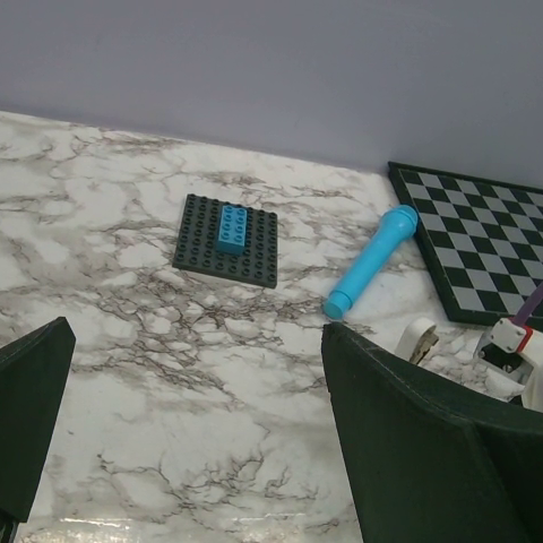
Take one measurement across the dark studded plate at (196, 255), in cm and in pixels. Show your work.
True span: about 12.6 cm
Edge pixels: (180, 230), (276, 250)
Span in the image = sqrt((276 - 180)^2 + (250 - 230)^2) = 98 px
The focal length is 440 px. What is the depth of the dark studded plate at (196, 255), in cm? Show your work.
Depth = focal length * true span / span in the image = 440 * 12.6 / 98 = 56.6 cm
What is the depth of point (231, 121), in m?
0.68
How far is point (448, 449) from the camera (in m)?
0.07
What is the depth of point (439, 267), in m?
0.60
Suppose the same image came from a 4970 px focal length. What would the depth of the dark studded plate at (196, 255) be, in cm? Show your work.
Depth = focal length * true span / span in the image = 4970 * 12.6 / 98 = 639.0 cm
